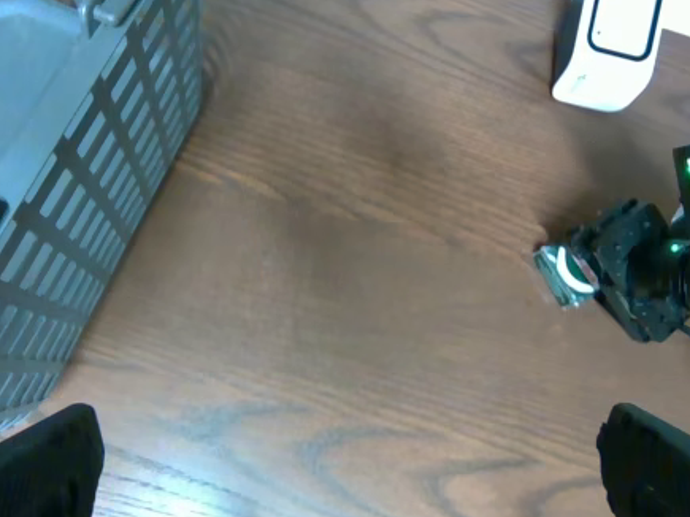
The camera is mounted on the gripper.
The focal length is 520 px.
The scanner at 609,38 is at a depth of 525 millimetres.
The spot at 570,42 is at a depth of 548 millimetres.
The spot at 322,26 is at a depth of 565 millimetres.
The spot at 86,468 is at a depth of 94 millimetres.
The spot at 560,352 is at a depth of 508 millimetres.
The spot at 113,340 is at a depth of 456 millimetres.
